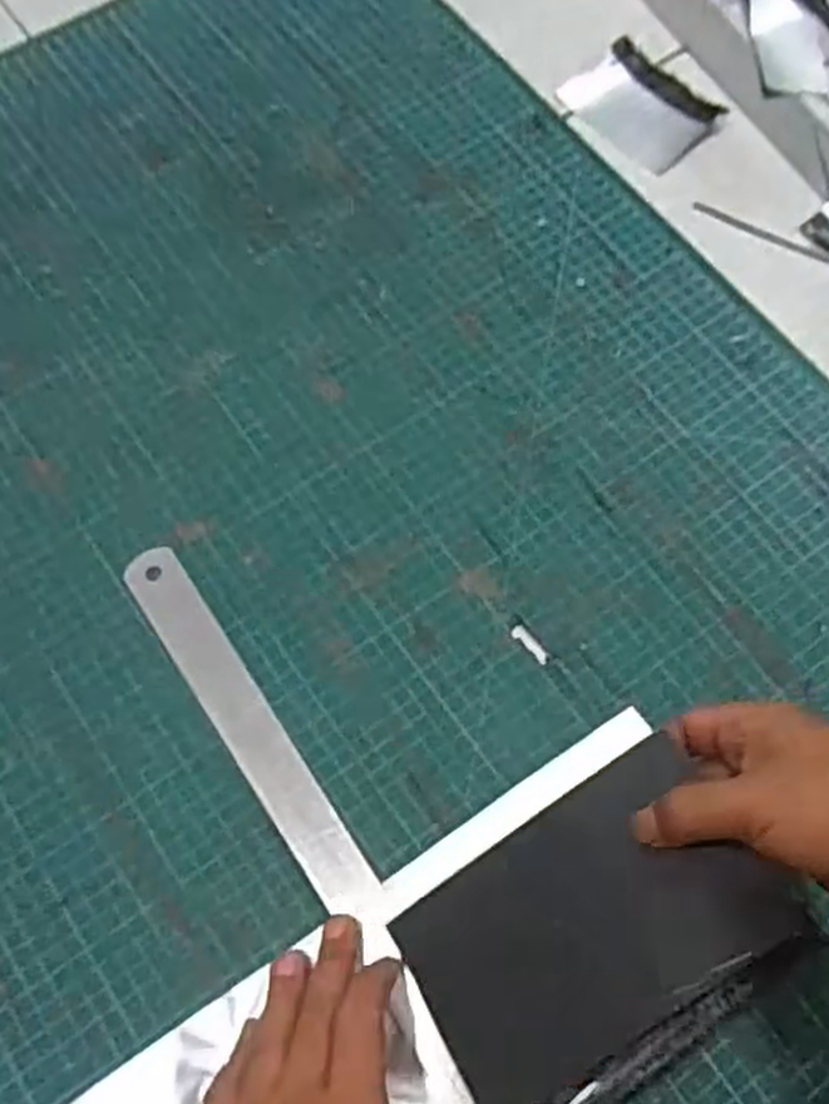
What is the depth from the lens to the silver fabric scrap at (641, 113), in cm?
61.9
